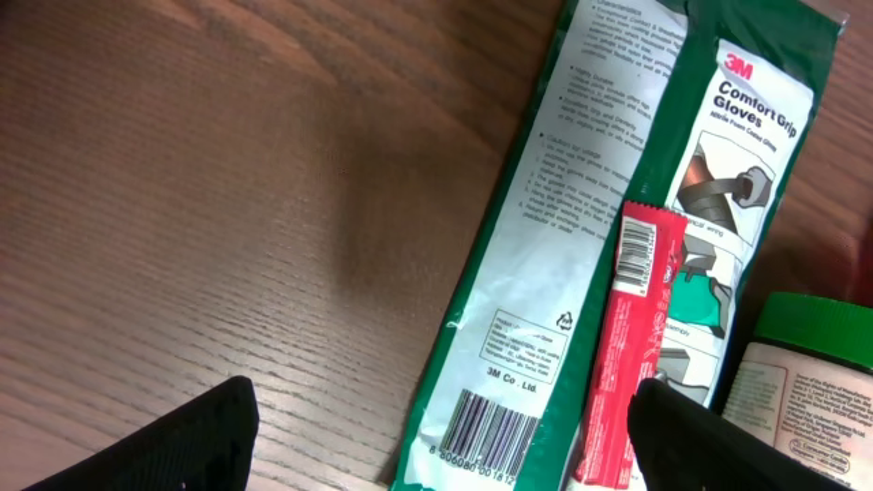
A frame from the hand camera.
To be centred horizontally in the shot, must the red snack bag at pixel (652, 227) move to the right or to the left?
left
The camera is staying still. Which way should the green pack move so it's centred from side to side in the photo?
left
With the gripper fingers opening to 1.9 inches, is the black printed barcode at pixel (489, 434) too wide to fit between them?
no
What horizontal direction, left or right, takes the black printed barcode to the red snack bag at pixel (652, 227) in this picture?
right
Assuming the green pack stays put, should the red snack bag at pixel (652, 227) be carried down or up in the picture to reach it?
up
